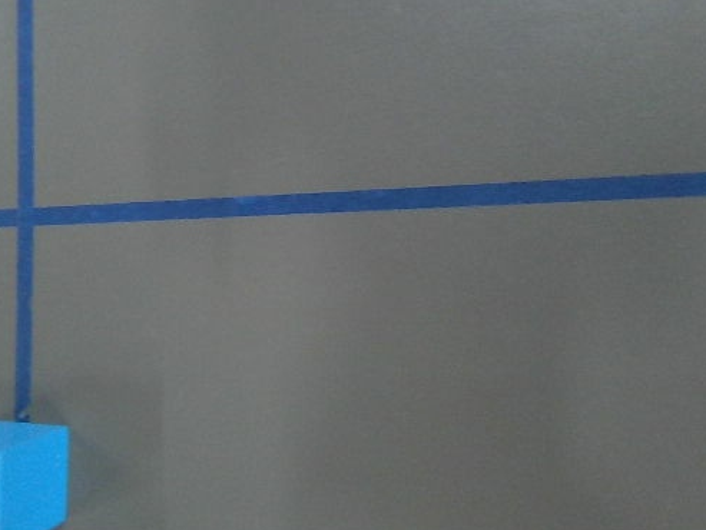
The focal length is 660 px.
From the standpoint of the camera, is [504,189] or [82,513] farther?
[82,513]

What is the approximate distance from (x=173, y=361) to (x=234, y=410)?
0.040 metres

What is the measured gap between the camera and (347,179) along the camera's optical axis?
0.313 m

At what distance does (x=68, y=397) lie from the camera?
1.127 feet

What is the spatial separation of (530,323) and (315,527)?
13.9cm

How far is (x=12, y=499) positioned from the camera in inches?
11.93

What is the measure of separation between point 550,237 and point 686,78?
87 millimetres

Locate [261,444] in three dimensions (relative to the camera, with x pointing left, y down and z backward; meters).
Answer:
(0.044, 0.087, -0.322)

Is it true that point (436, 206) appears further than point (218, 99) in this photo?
No

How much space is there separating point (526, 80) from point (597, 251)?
82 mm

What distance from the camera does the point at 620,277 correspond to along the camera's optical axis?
0.289 meters

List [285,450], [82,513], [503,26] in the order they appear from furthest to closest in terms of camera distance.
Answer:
[82,513]
[285,450]
[503,26]

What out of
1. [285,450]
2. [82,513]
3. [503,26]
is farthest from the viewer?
[82,513]

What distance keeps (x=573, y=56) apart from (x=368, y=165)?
0.102 metres

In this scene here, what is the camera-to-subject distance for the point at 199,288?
329 mm

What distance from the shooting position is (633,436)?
0.289 metres

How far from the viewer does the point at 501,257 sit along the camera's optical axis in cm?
29.9

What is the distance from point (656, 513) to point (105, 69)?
33.5 centimetres

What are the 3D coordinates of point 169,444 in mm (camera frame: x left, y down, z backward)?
(92, 90, -332)

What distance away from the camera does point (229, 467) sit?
1.069ft

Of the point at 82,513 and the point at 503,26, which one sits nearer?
the point at 503,26

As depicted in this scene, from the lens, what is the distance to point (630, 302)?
28.9 centimetres

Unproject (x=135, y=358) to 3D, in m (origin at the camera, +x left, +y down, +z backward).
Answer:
(0.111, 0.048, -0.336)
